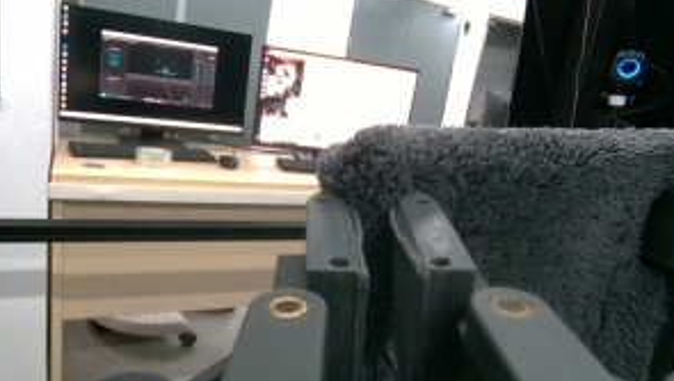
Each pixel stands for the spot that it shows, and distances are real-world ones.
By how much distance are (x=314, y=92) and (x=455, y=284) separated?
179.4 centimetres

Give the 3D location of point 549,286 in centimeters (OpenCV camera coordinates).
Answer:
(6.4, 2.9, 15.1)

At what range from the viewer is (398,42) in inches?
188.57

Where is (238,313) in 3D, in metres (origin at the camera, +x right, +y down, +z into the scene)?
(-0.427, 0.535, 2.115)

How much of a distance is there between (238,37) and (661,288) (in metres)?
1.685

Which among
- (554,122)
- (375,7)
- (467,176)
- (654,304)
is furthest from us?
(375,7)

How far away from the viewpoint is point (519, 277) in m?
0.145

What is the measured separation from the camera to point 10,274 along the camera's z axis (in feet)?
3.836

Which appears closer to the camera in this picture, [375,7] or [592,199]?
[592,199]

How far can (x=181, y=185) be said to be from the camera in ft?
4.309

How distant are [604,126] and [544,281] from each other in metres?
1.563

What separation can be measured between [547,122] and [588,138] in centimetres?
149.8

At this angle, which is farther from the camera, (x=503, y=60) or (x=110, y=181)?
(x=503, y=60)

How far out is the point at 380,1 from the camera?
4.582 m

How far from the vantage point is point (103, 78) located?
1.518m

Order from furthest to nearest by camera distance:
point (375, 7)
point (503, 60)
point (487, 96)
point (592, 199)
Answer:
point (503, 60) → point (375, 7) → point (487, 96) → point (592, 199)

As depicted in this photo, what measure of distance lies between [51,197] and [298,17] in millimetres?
3395

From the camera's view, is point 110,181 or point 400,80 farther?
point 400,80

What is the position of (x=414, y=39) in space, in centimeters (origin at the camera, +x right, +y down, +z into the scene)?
(74.9, -146.6, 487.7)

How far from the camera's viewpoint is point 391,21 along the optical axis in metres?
4.704

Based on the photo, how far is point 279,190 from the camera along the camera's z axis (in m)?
1.459

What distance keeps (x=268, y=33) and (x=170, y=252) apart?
1016 mm

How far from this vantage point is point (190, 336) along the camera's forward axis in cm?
181.1
